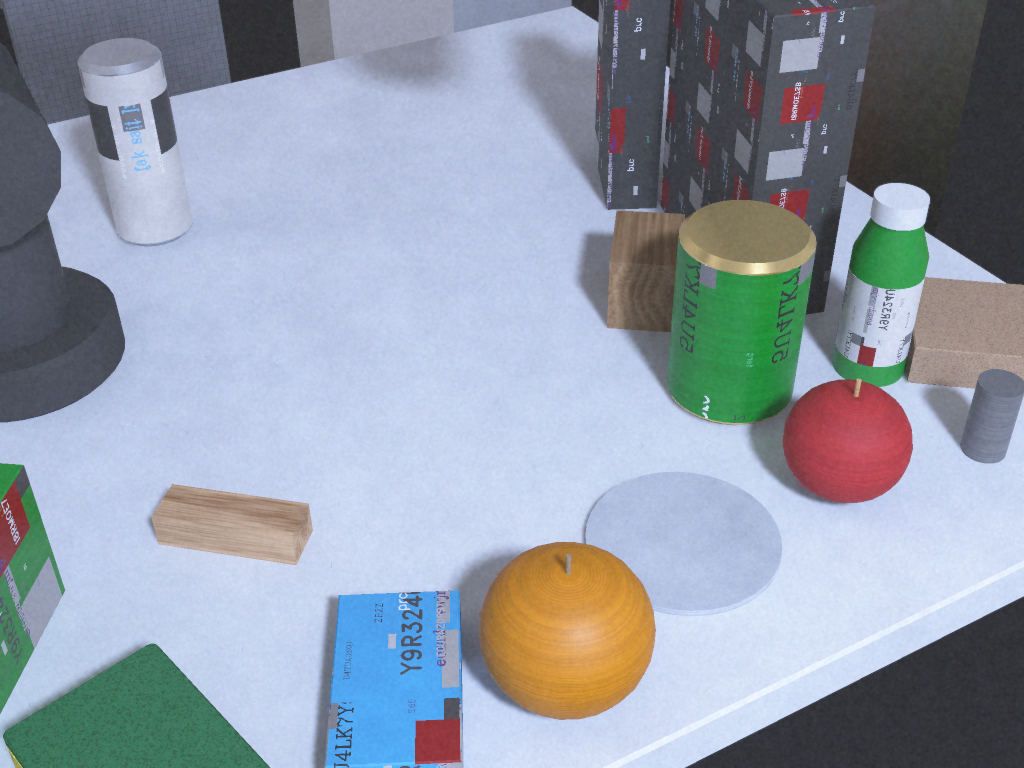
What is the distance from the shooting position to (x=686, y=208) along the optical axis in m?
0.87

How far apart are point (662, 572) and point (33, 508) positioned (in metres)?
0.30

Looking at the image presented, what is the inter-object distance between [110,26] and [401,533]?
2.40 meters

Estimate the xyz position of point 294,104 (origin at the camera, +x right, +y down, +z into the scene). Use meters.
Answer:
(-0.182, -0.234, 1.067)

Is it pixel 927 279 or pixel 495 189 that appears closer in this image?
pixel 927 279

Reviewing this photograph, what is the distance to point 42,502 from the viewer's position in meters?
0.69

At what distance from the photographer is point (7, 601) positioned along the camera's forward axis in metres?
0.58

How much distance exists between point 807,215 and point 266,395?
1.124ft

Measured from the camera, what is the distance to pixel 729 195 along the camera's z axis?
0.79 meters

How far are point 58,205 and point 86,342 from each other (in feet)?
0.78

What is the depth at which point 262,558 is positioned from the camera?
650 mm

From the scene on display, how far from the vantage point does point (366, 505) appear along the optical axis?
0.68m

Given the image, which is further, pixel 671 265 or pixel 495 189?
pixel 495 189

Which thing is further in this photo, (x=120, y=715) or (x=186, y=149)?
(x=186, y=149)

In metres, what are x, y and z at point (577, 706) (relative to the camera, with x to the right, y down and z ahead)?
(0.028, 0.136, 0.538)

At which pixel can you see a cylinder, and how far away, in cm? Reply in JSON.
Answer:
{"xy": [992, 416], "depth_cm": 68.4}

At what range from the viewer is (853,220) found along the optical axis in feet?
2.98

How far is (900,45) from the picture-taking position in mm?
1780

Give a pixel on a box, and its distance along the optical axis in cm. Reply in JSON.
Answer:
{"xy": [766, 110], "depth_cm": 71.8}
